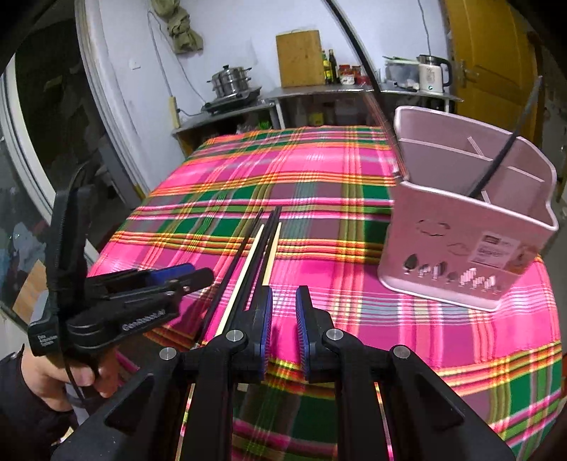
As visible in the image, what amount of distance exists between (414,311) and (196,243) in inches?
10.70

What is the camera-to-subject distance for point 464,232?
0.352ft

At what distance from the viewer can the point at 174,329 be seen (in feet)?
0.64

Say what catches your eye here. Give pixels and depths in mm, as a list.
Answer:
- chopsticks (253, 248): 252 mm
- holder (461, 255): 120 mm

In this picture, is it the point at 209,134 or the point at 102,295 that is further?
the point at 209,134

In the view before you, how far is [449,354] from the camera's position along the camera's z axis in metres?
0.12

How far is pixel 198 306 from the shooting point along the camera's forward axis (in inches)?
8.31

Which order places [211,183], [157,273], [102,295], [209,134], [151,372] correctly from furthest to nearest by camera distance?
[209,134]
[211,183]
[157,273]
[102,295]
[151,372]

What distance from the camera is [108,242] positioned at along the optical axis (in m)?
0.35

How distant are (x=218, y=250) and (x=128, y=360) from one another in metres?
0.18

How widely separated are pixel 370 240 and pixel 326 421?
0.18 meters

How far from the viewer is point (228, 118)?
1.28 m

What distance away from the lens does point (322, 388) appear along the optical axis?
13.5 centimetres

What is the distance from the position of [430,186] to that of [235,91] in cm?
139.0

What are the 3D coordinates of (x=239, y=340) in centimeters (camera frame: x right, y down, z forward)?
(-1.6, 3.8, 7.3)

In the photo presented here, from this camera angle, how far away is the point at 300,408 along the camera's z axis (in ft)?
0.41

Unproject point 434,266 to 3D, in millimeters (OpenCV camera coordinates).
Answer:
(122, 22, 142)

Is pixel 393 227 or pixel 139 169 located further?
pixel 139 169
